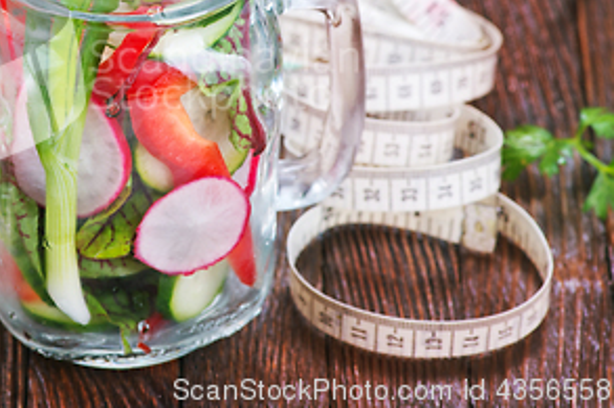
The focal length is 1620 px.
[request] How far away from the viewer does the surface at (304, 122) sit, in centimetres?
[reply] 48.3
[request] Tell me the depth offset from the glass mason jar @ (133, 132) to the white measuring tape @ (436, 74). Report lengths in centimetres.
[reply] 10.4
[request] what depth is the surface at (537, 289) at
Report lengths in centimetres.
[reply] 45.0
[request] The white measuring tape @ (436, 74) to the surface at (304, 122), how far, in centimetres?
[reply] 4.2
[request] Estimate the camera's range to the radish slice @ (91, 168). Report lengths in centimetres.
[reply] 38.2
